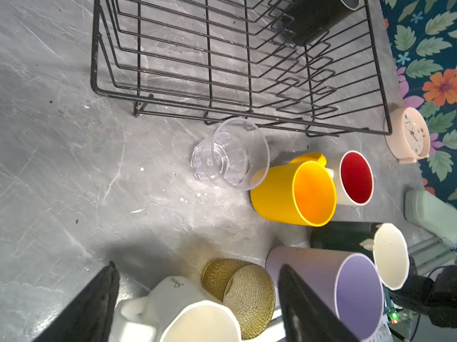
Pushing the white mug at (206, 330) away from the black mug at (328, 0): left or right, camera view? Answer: Left.
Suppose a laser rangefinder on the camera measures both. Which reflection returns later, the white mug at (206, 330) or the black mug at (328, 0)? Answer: The black mug.
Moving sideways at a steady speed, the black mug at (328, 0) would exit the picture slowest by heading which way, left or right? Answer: Left.
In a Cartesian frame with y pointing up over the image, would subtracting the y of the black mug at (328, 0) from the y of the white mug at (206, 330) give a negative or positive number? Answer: Negative.
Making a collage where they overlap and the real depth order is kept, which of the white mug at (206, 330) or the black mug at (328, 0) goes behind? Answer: The black mug.
